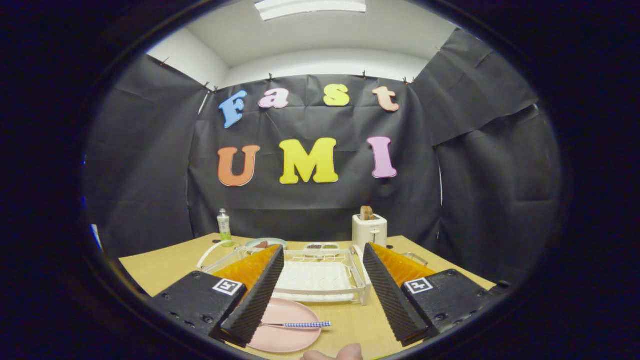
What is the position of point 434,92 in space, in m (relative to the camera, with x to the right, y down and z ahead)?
(0.812, -0.769, 0.775)

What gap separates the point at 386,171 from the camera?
37.87 inches

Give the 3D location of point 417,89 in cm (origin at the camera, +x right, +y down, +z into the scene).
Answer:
(80.1, -93.2, 97.8)

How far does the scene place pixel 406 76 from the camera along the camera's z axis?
3.546ft

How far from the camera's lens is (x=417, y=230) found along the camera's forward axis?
2.976 ft

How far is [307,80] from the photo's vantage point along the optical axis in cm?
101.9

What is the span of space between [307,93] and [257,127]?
0.462 m

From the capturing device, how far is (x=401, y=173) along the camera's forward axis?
0.967 meters

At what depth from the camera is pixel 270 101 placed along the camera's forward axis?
3.227ft

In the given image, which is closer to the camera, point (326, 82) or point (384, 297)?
point (384, 297)

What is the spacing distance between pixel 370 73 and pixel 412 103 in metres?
0.500

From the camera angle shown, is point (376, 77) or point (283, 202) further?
point (376, 77)

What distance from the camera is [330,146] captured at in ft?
3.209

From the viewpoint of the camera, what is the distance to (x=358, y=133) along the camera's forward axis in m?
0.999

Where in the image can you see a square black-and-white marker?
[229,286]

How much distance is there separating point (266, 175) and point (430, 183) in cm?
107.2

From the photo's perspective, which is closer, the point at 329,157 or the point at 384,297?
the point at 384,297

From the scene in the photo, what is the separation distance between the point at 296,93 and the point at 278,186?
2.615ft
